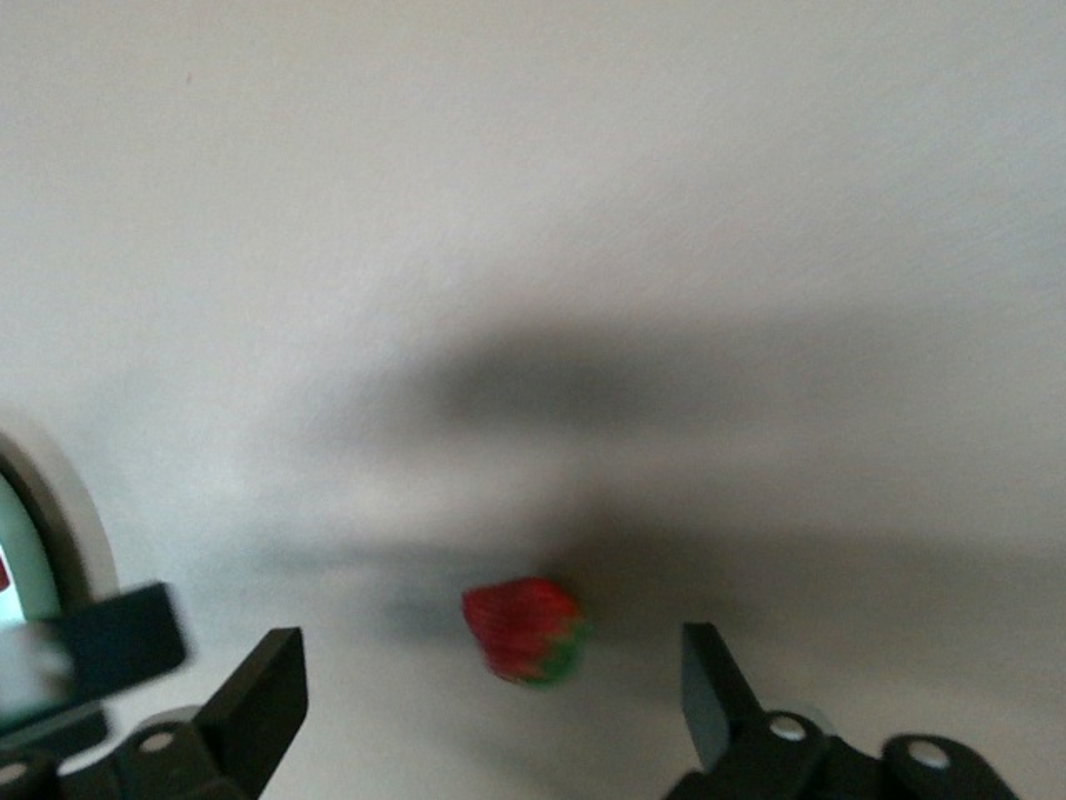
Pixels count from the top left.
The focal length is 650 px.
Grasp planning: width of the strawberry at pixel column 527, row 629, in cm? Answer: 4 cm
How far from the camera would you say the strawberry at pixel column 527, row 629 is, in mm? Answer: 198 mm
